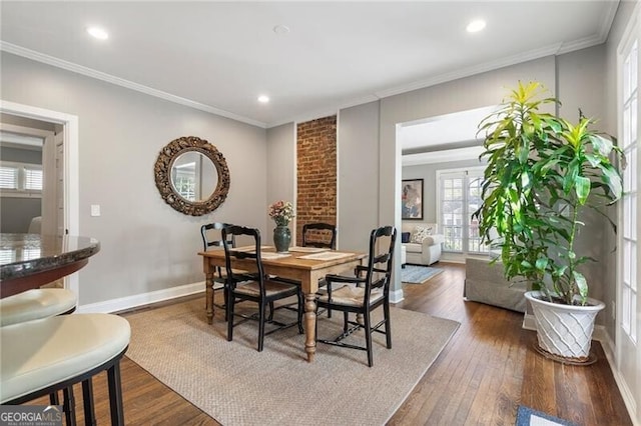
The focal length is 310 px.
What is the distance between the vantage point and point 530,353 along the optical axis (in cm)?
239

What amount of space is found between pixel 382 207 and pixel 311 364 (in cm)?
222

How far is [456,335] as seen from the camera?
9.08ft

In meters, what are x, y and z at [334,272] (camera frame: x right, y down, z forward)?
(0.11, 0.48, 2.44)

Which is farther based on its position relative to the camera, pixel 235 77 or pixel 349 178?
pixel 349 178

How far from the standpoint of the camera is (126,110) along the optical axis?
357cm

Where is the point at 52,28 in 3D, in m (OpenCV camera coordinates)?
(-2.21, -1.53, 2.53)

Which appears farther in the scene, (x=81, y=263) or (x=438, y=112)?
(x=438, y=112)

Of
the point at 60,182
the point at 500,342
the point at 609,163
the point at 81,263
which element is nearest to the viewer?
the point at 81,263

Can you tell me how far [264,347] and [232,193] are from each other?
2774 mm

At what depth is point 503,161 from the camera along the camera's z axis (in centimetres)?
241

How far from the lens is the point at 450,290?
4406 mm

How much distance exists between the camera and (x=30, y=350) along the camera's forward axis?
33.9 inches

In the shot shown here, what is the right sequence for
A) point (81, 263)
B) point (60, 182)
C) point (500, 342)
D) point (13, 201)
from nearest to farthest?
point (81, 263) < point (500, 342) < point (60, 182) < point (13, 201)

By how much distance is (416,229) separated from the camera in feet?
23.1

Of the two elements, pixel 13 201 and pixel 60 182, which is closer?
pixel 60 182

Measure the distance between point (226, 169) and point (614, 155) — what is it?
4.26m

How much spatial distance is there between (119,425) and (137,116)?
359cm

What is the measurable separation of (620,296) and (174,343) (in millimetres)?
3316

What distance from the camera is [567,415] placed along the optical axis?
5.49 ft

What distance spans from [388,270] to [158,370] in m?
1.79

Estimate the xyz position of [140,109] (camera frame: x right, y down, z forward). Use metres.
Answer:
(-2.17, -1.25, 3.69)

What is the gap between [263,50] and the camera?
113 inches
